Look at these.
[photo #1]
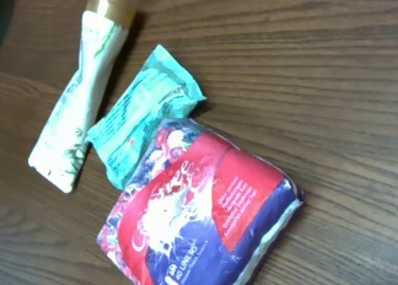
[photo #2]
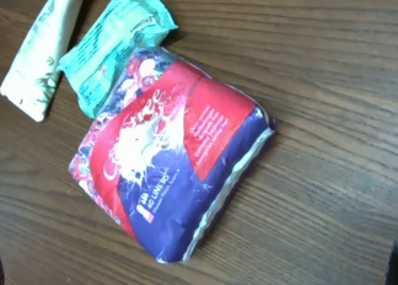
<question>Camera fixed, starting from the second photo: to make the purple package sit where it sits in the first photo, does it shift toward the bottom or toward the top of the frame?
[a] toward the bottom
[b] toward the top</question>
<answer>a</answer>
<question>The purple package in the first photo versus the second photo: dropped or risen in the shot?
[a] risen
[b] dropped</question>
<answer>b</answer>
